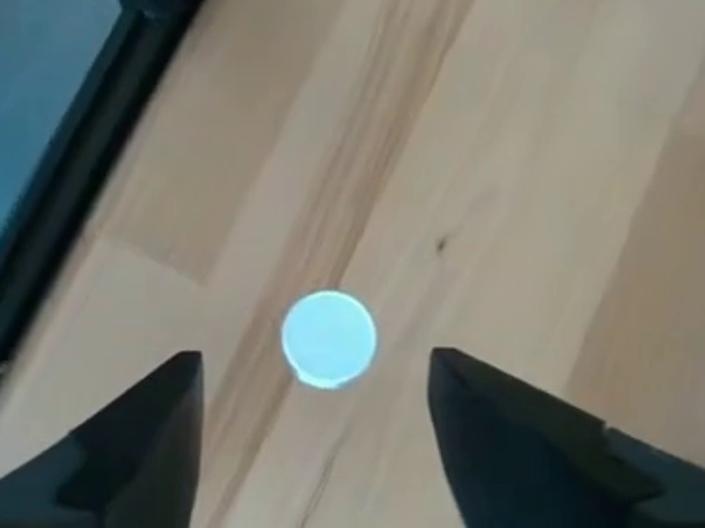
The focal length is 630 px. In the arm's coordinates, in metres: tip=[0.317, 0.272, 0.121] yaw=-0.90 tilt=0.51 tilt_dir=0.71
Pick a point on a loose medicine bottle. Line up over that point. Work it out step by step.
Loose medicine bottle: at (326, 338)
Where the gripper would land: (306, 375)
Error right in the picture: about 0.006 m
Error up in the picture: about 0.011 m
Picture right, in the arm's axes = (cos(yaw), sin(yaw)) = (cos(-0.90), sin(-0.90)) = (0.622, -0.783)
Picture up, in the arm's axes = (-sin(yaw), cos(yaw)) = (0.783, 0.622)
Move = error right * picture right + error up * picture up = 0.006 * (0.622, -0.783) + 0.011 * (0.783, 0.622) = (0.012, 0.002) m
New position = tip + move = (0.317, 0.272) + (0.012, 0.002) = (0.329, 0.274) m
Distance to move = sqrt(0.012^2 + 0.002^2) = 0.012 m
Lined up before the move (within 0.02 m)? 0.012 < 0.02, so yes
